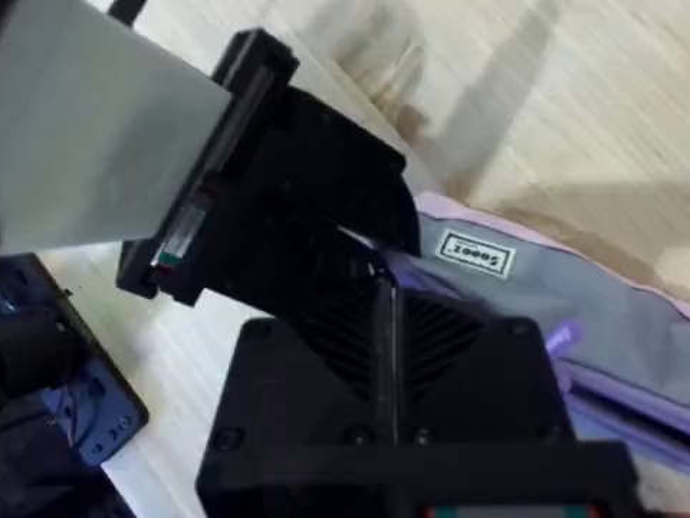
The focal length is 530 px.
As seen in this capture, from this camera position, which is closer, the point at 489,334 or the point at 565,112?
the point at 489,334

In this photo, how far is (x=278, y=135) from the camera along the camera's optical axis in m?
0.19

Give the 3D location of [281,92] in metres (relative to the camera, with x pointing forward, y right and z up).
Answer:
(0.184, -0.022, 0.058)

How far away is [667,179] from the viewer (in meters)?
0.28

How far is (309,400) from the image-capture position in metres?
0.14

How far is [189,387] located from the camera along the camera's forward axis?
41.1cm

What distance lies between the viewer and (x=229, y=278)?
0.682 feet

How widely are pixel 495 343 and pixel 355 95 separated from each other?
9.36 inches

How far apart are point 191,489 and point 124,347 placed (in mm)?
122

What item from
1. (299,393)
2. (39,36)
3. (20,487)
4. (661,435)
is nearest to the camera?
(39,36)

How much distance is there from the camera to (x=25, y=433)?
5.828ft

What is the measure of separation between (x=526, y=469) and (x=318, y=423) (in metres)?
0.05

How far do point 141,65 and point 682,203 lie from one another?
0.923 feet

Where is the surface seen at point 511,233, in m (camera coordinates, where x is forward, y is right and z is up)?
(0.280, 0.090, 0.014)

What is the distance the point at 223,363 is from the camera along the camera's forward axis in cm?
39.8

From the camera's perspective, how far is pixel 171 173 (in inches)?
6.54

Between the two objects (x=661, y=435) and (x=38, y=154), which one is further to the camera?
(x=661, y=435)

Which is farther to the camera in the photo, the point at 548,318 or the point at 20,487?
the point at 20,487

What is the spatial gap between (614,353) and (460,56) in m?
0.20

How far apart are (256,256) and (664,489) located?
27.3cm

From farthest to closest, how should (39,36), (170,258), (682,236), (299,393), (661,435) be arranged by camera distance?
1. (682,236)
2. (661,435)
3. (170,258)
4. (299,393)
5. (39,36)

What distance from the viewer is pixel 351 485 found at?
9.7cm

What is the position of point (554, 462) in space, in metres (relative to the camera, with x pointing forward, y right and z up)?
(0.098, 0.040, -0.039)
